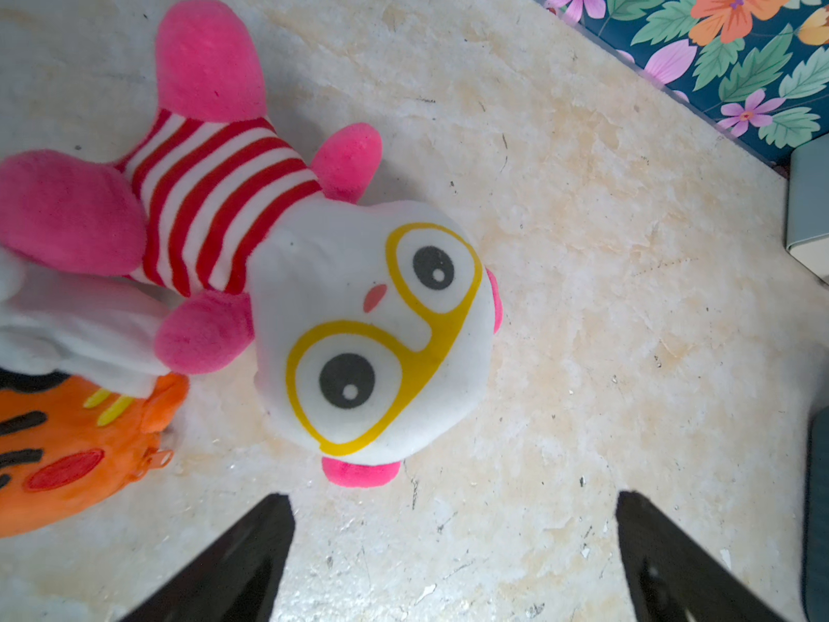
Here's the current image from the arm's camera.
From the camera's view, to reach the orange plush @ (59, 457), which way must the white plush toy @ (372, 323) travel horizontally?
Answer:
Left
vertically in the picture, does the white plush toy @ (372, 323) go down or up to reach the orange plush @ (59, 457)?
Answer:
Down
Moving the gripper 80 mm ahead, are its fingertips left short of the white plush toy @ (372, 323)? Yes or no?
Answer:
No
